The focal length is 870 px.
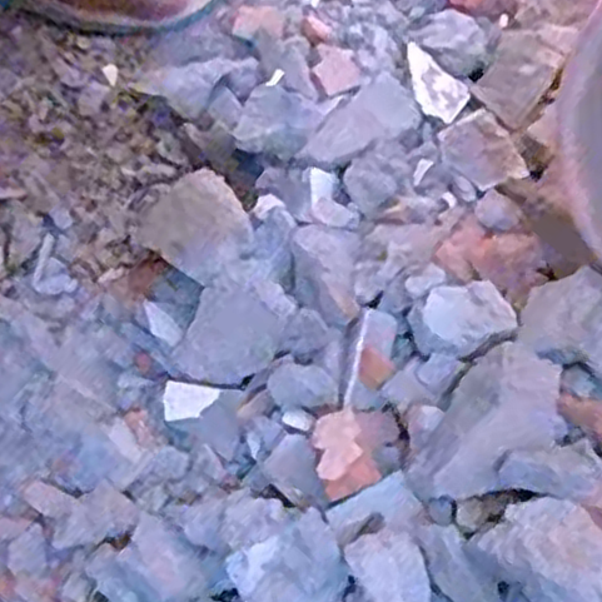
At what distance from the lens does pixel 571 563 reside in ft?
1.295

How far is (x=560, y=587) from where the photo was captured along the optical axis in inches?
15.35

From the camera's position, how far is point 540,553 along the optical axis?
1.295ft

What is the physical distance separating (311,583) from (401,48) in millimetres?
346

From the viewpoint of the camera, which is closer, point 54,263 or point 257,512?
point 257,512

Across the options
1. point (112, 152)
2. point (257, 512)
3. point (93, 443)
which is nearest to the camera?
point (257, 512)

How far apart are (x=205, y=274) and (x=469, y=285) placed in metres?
0.152

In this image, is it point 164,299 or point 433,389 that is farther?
point 164,299

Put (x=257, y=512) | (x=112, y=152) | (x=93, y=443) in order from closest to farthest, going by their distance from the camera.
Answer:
(x=257, y=512) < (x=93, y=443) < (x=112, y=152)

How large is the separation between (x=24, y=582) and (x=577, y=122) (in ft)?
1.386

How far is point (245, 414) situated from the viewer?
0.491 metres

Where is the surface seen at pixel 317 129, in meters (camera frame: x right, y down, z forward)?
(0.010, -0.102, 0.535)

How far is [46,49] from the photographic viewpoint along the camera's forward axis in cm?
59.6

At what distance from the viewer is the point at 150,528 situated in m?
0.487

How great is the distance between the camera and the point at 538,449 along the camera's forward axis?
438 millimetres

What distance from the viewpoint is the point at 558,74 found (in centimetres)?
55.4

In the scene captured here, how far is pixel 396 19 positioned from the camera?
595mm

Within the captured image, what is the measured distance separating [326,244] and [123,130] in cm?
16.1

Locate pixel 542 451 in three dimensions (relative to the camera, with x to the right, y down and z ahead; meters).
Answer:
(0.123, 0.077, 0.437)

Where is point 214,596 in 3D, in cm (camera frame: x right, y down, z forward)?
(-4.7, 16.1, 46.8)

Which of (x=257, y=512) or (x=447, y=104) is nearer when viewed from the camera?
(x=257, y=512)

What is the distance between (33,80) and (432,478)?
367 mm

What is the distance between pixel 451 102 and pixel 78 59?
0.246 m
